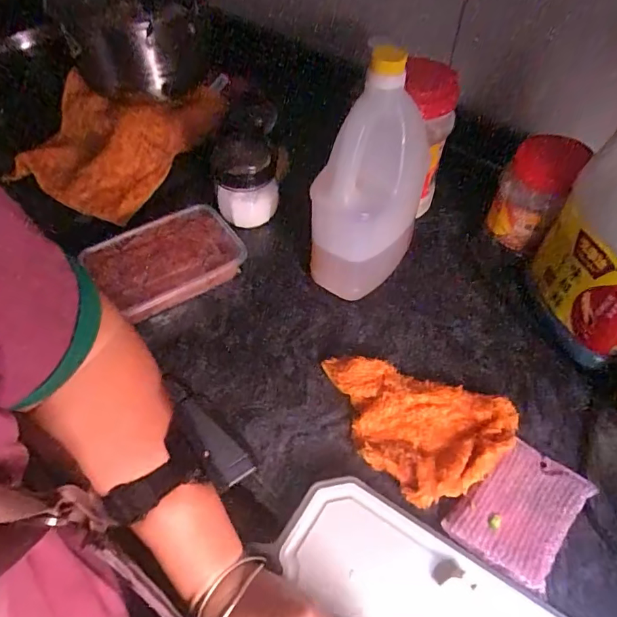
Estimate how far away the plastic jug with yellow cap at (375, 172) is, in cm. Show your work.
Opposite edges: (396, 46), (340, 298)
Physical span ≈ 26.5 cm
Apparent span = √((396 - 340)² + (298 - 46)²) = 258 px
Focal length ≈ 470 px
Depth = focal length · physical span / apparent span = 470 · 26.5 / 258 = 48.3 cm
